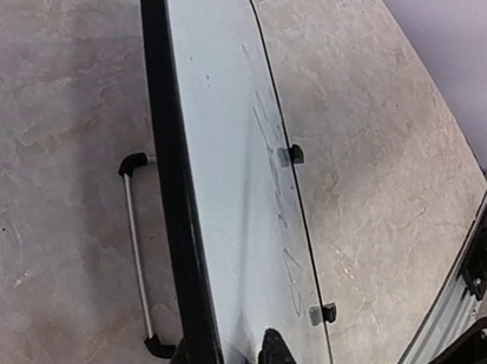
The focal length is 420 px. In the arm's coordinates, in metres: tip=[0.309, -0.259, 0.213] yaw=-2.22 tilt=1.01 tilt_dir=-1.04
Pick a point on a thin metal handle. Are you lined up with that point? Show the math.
Thin metal handle: pixel (136, 252)
Going straight down, the gripper lands at: (75, 329)
Error right in the picture ≈ 0.043 m
Error up in the picture ≈ 0.061 m
Picture right, in the arm's axes = (cos(yaw), sin(yaw)) = (cos(-2.22), sin(-2.22)) = (-0.605, -0.797)
Picture up, in the arm's axes = (-sin(yaw), cos(yaw)) = (0.797, -0.605)
Move = error right · picture right + error up · picture up = 0.043 · (-0.605, -0.797) + 0.061 · (0.797, -0.605) = (0.023, -0.071) m
Goal = tip + move = (0.309, -0.259) + (0.023, -0.071) = (0.332, -0.330) m
Distance to move = √(0.023² + (-0.071)²) = 0.075 m
Lined up (within 0.02 m)? 0.075 ≥ 0.02, so no
